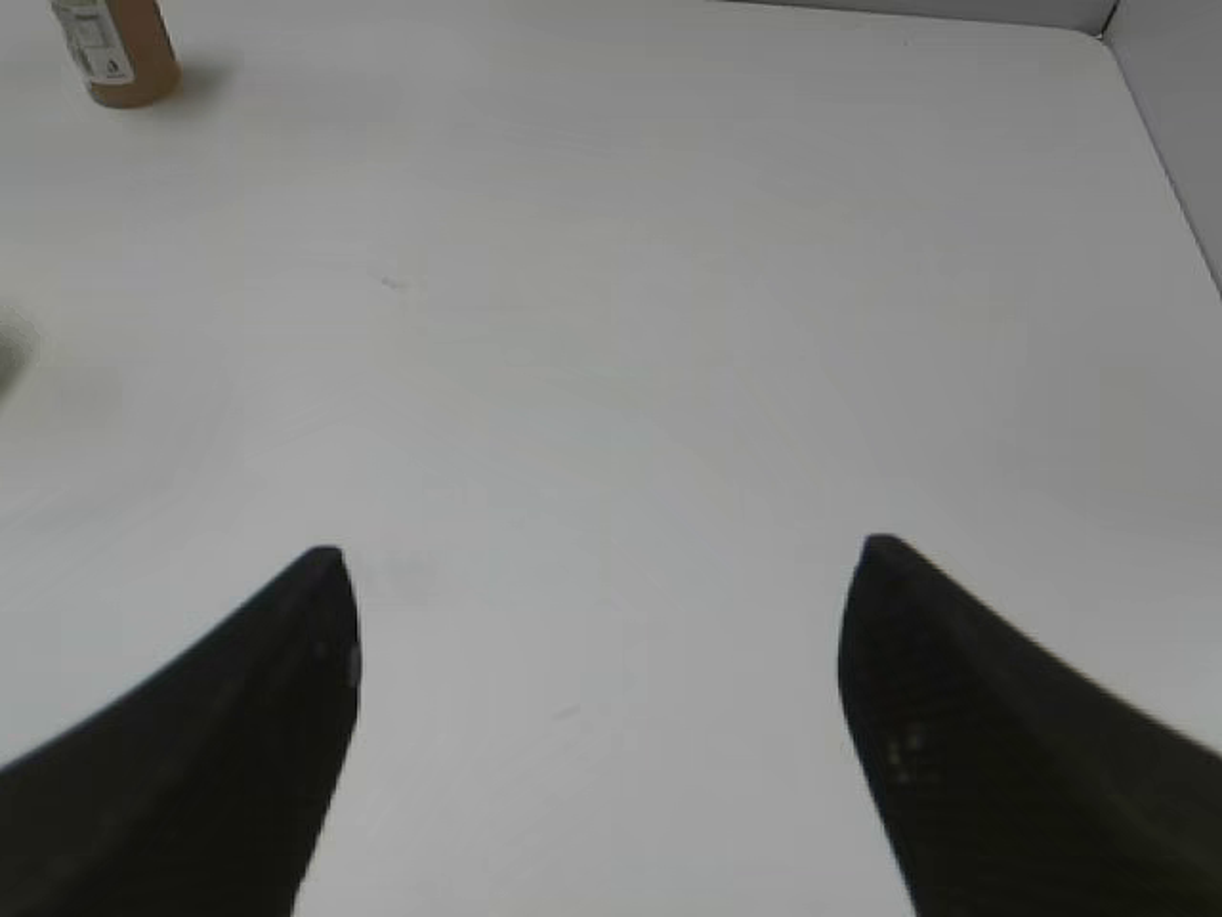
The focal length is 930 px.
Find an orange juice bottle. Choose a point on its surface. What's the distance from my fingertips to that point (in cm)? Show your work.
Where the fingertips would meet: pixel (606, 620), depth ~ 12.1 cm
Orange juice bottle: pixel (109, 56), depth ~ 49.8 cm
Forward = object depth - fingertip depth = 49.8 - 12.1 = 37.7 cm
Right of the fingertips ~ -26.5 cm
Down from the fingertips ~ -21.9 cm
Total distance = sqrt(forward**2 + right**2 + down**2) = sqrt(37.7**2 + (-26.5)**2 + (-21.9)**2) = 51.0 cm
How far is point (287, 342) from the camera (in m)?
0.42
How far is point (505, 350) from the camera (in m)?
0.43
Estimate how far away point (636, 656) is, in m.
0.34
